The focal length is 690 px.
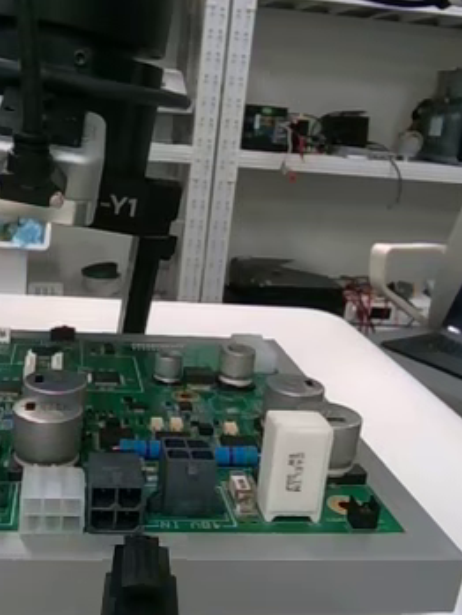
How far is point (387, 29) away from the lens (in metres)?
2.969

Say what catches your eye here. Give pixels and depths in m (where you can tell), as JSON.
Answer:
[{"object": "board", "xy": [71, 467]}, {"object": "plug", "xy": [136, 591], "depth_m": 0.113}]

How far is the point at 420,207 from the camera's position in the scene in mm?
3034

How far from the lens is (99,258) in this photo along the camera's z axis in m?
2.801

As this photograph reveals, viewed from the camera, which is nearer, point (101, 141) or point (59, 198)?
point (59, 198)

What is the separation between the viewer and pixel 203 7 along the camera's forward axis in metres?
2.349

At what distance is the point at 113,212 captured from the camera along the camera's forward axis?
266mm

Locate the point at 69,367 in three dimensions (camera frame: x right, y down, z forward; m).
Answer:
(-0.059, 0.022, 0.248)

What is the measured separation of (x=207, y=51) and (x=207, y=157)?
1.140 feet

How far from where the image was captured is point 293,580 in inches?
5.94

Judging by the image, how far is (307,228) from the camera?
2952 millimetres

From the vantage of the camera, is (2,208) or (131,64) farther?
(131,64)

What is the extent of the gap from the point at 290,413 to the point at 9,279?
8.113 ft

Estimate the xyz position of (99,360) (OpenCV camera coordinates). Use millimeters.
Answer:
(-50, 20, 257)

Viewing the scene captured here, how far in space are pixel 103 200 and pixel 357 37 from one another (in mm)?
2941

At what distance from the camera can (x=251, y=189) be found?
112.29 inches

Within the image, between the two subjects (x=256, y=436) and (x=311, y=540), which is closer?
(x=311, y=540)

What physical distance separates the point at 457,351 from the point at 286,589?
157.8 centimetres
